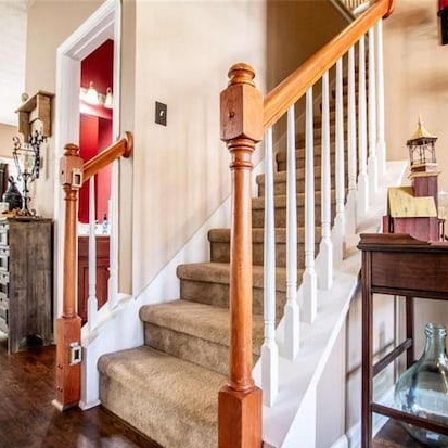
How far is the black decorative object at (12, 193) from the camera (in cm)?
307.8
